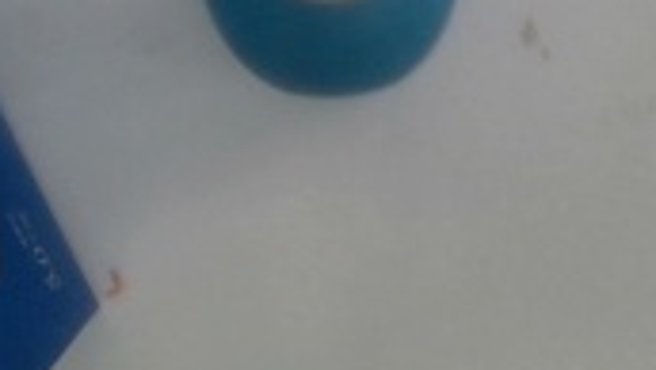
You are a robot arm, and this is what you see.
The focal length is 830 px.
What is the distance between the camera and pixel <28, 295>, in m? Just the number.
0.276
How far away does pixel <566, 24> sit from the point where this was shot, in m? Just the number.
0.312
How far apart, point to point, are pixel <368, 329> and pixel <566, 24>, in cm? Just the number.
14.1
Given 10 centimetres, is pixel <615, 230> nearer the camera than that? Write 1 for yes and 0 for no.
0
